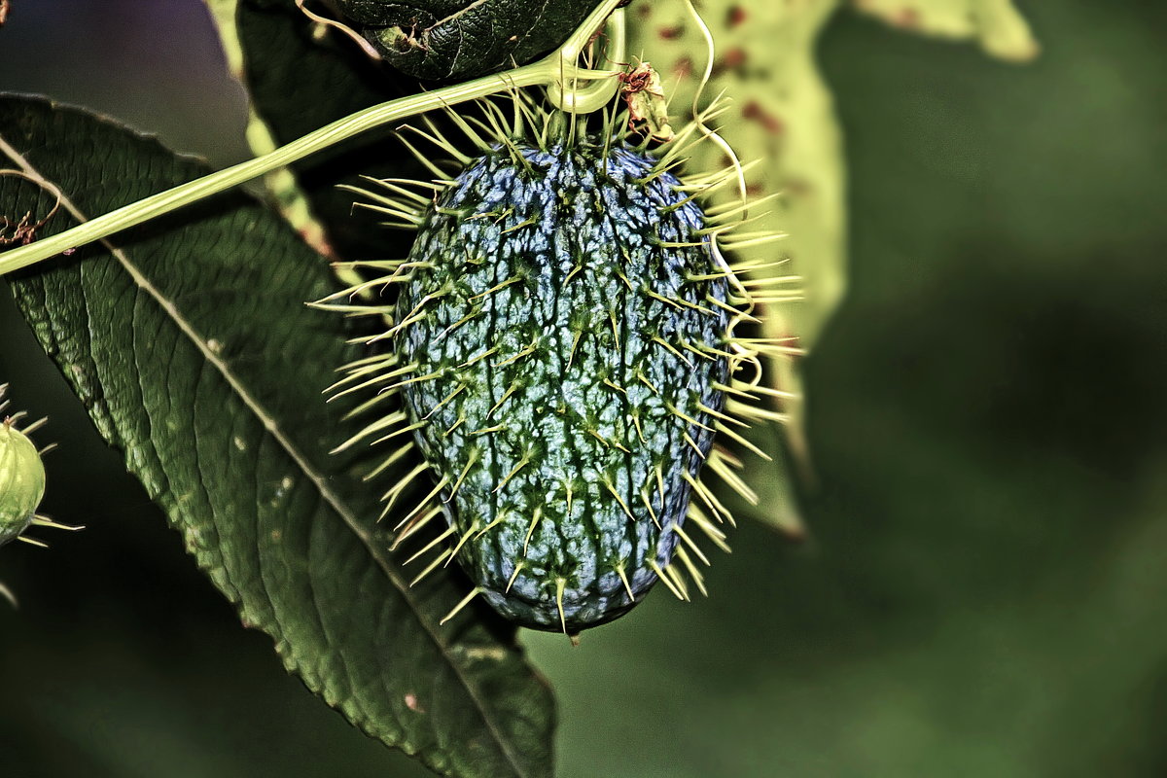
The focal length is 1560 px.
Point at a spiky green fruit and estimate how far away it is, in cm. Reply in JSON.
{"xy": [564, 357], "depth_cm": 14.6}
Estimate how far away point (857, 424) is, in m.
0.197
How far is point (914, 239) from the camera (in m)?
0.189
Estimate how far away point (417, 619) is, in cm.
17.7
